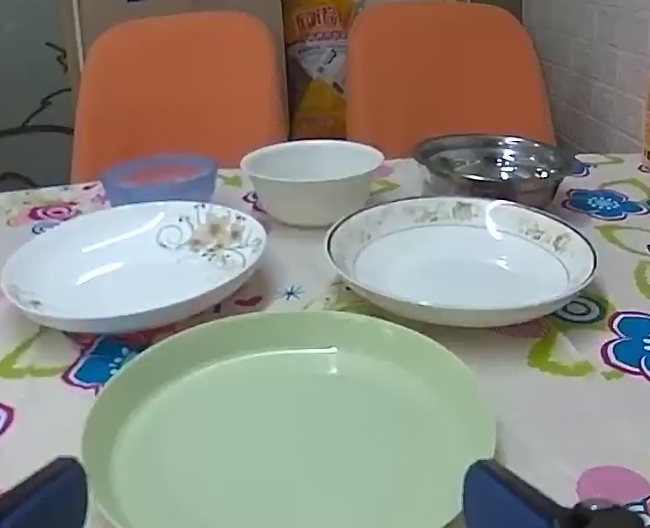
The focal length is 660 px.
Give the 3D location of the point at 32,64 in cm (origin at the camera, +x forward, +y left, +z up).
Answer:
(148.7, 72.8, 51.3)

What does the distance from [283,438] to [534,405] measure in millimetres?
124

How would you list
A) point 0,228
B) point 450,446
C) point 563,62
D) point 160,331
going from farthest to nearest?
1. point 563,62
2. point 0,228
3. point 160,331
4. point 450,446

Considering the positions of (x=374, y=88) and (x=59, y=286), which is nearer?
(x=59, y=286)

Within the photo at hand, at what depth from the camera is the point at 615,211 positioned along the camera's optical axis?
1.790 ft

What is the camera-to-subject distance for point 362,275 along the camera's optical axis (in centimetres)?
42.8

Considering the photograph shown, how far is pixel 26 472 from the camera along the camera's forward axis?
0.888 feet

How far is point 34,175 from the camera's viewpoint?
1.608 m

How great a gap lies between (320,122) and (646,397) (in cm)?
118.2

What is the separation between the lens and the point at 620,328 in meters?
0.371

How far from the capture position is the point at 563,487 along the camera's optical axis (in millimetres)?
256

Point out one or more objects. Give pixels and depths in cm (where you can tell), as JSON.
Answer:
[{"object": "steel bowl", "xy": [496, 166]}, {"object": "pale green plate", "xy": [286, 440], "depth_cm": 29.2}, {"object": "white bowl", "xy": [312, 178]}, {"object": "small blue bowl", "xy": [160, 178]}]

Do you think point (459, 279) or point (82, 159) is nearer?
point (459, 279)

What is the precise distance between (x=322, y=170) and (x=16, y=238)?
0.913 ft

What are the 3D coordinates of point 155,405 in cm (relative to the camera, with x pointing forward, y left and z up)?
(31.3, 8.4, -7.0)

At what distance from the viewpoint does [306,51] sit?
1.391 meters

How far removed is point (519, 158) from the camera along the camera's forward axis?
1.889 feet

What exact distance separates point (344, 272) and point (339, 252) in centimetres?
3.2
